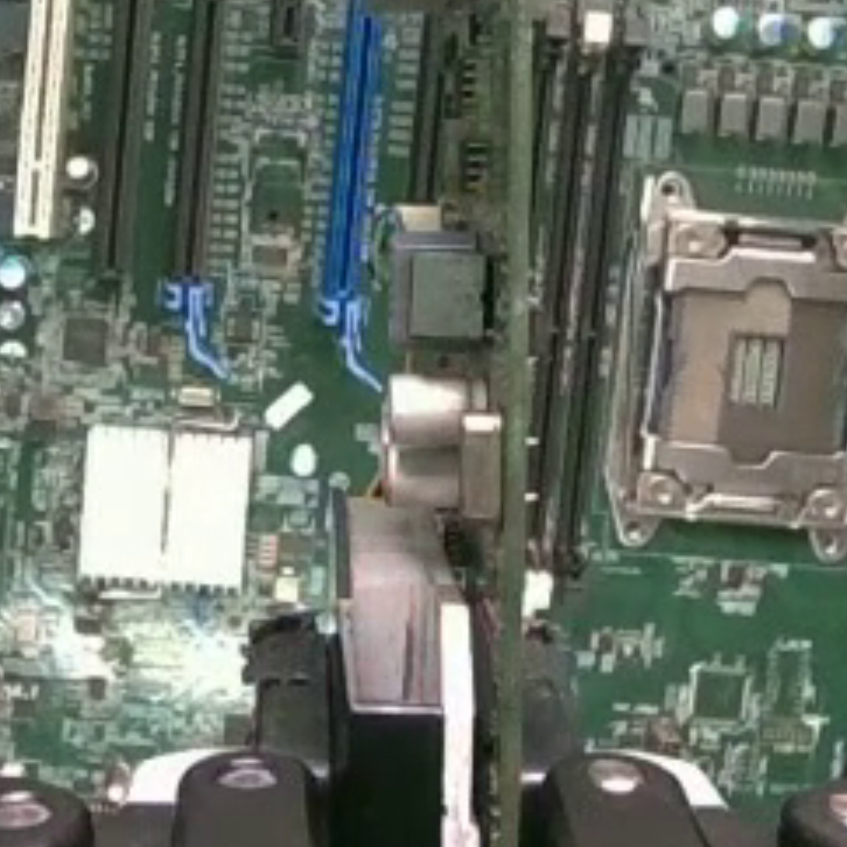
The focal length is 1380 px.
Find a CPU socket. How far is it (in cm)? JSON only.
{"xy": [757, 323], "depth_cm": 37.5}
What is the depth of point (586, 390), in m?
0.375
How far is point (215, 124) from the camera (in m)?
0.366
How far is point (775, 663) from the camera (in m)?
0.385
